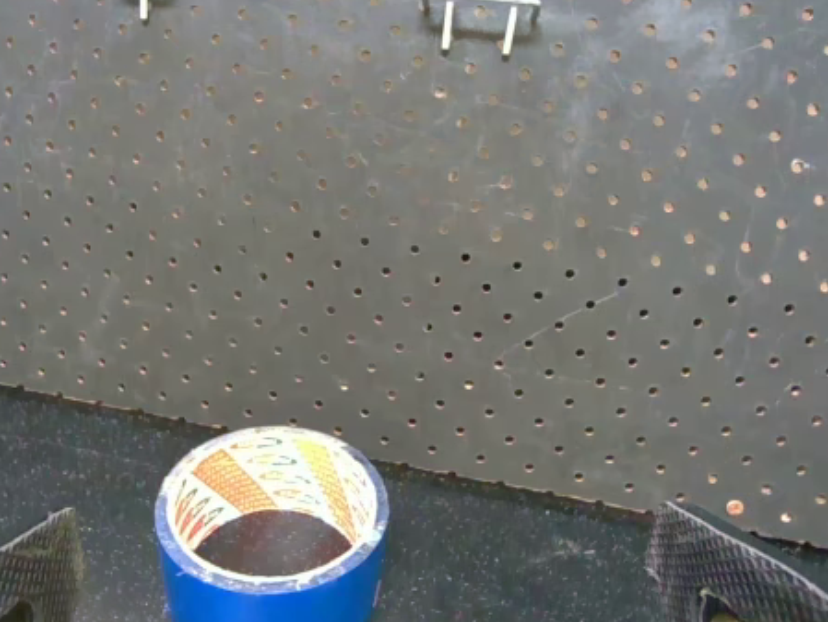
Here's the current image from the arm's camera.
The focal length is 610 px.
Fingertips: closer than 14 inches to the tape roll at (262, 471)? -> Yep.
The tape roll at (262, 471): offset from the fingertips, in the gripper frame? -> 2.0 inches to the left, 4.6 inches down, 5.5 inches forward.
